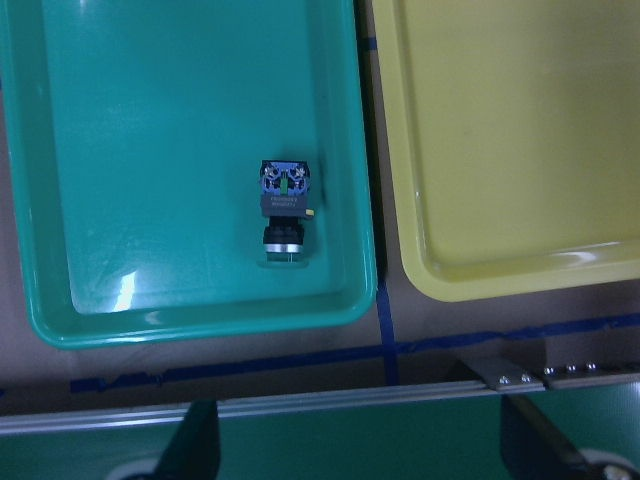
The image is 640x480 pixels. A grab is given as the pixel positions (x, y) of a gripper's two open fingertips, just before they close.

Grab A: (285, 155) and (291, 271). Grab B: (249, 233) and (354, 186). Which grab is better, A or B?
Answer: A

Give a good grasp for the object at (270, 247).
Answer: [[248, 214], [327, 213]]

